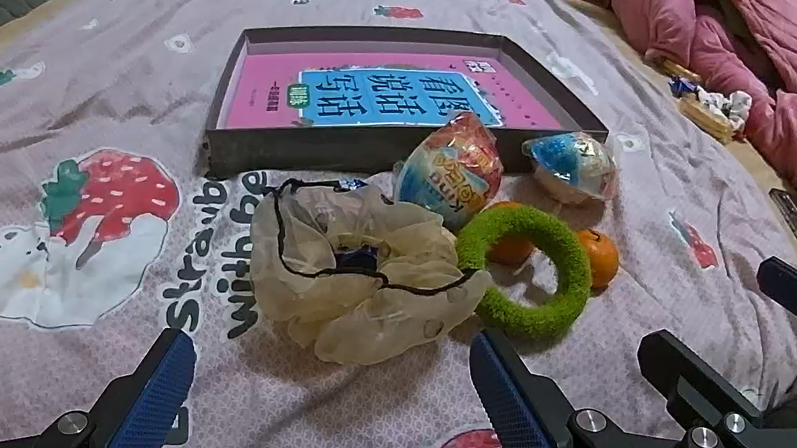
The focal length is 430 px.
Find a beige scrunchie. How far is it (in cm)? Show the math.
Location: (356, 278)
Edges: (249, 270), (491, 279)
Apparent size = sqrt((491 - 249)^2 + (279 - 270)^2) = 242 px
Real size ≈ 10.0 cm
Distance = focal length * real size / apparent size = 430 * 10.0 / 242 = 17.8 cm
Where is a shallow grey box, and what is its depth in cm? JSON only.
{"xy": [548, 82], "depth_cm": 37.2}
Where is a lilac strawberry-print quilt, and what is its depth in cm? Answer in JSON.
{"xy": [30, 132], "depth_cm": 31.5}
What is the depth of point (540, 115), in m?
0.35
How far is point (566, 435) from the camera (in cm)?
6.7
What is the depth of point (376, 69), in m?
0.41
